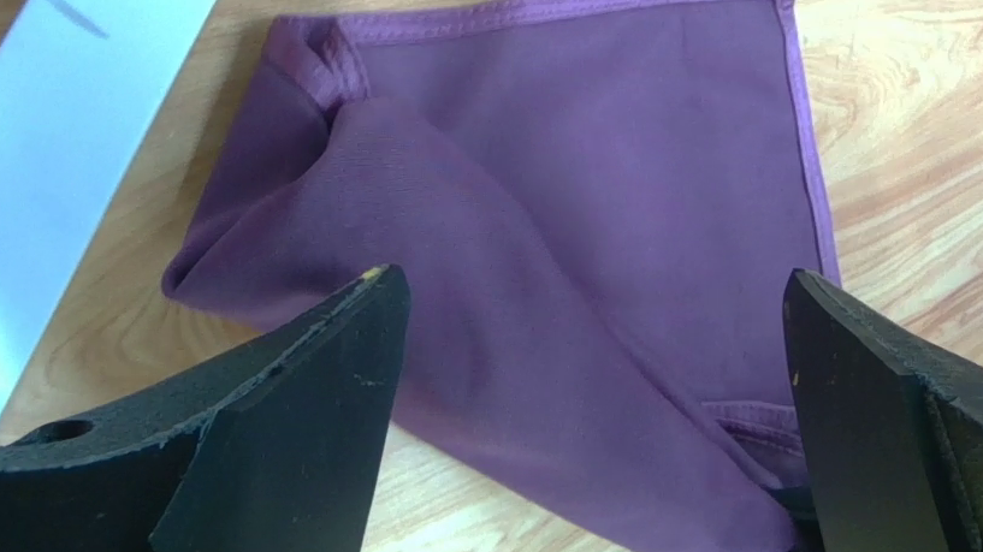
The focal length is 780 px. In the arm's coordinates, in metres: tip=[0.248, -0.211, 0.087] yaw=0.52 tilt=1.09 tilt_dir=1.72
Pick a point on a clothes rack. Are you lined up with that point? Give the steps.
Clothes rack: at (90, 93)
Where the gripper would land if it went straight down: (465, 282)
Error right in the image ≈ -0.082 m
Error up in the image ≈ 0.038 m
Image right, in the arm's axes = (cos(yaw), sin(yaw)) = (cos(0.52), sin(0.52)) = (0.868, 0.497)
Image up, in the arm's axes = (-sin(yaw), cos(yaw)) = (-0.497, 0.868)
Move = error right * image right + error up * image up = -0.082 * (0.868, 0.497) + 0.038 * (-0.497, 0.868) = (-0.090, -0.008) m
Goal = tip + move = (0.248, -0.211) + (-0.090, -0.008) = (0.158, -0.219) m
Distance to move = sqrt((-0.090)^2 + (-0.008)^2) = 0.090 m
Lined up (within 0.02 m)? 0.090 >= 0.02, so no
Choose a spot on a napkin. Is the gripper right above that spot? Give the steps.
Napkin: at (597, 202)
Where the gripper would land if it went straight down: (465, 282)
Error right in the image ≈ 0.056 m
Error up in the image ≈ 0.025 m
Image right, in the arm's axes = (cos(yaw), sin(yaw)) = (cos(0.52), sin(0.52)) = (0.868, 0.497)
Image up, in the arm's axes = (-sin(yaw), cos(yaw)) = (-0.497, 0.868)
Move = error right * image right + error up * image up = 0.056 * (0.868, 0.497) + 0.025 * (-0.497, 0.868) = (0.036, 0.050) m
Goal = tip + move = (0.248, -0.211) + (0.036, 0.050) = (0.284, -0.161) m
Distance to move = sqrt(0.036^2 + 0.050^2) = 0.062 m
Lined up (within 0.02 m)? 0.062 >= 0.02, so no
